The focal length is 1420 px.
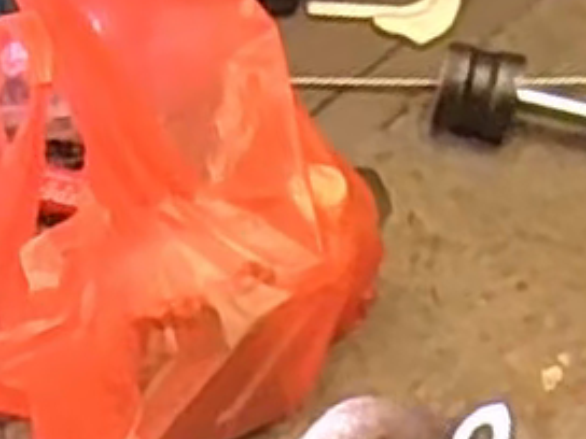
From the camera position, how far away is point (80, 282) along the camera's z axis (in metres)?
0.651

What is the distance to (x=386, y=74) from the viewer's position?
0.957 metres

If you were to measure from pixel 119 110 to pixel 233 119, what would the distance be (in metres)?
0.095

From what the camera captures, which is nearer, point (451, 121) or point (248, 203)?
point (248, 203)

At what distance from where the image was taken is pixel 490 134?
3.003ft

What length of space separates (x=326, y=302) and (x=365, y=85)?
0.804 feet

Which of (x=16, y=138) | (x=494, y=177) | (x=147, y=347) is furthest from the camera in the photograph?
(x=494, y=177)

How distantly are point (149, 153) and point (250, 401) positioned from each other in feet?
0.459

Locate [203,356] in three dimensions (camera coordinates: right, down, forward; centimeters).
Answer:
(-4.6, 7.0, 72.5)

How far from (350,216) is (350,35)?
248mm

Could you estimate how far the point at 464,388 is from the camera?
0.821 meters

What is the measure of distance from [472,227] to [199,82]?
206mm

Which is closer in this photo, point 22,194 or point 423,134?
point 22,194

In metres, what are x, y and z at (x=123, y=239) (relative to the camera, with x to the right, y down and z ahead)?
(-0.087, 0.011, 0.730)

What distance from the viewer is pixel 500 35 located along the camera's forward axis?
985 mm

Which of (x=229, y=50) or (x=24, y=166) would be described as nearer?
(x=24, y=166)

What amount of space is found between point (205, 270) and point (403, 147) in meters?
0.235

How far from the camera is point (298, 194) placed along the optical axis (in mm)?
760

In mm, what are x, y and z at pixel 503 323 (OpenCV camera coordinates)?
(121, 61, 848)

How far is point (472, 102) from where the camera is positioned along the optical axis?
0.895 metres

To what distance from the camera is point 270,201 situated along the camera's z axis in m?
0.758

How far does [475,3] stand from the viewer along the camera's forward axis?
3.291 feet

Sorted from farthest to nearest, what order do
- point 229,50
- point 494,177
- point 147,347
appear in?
point 494,177, point 229,50, point 147,347
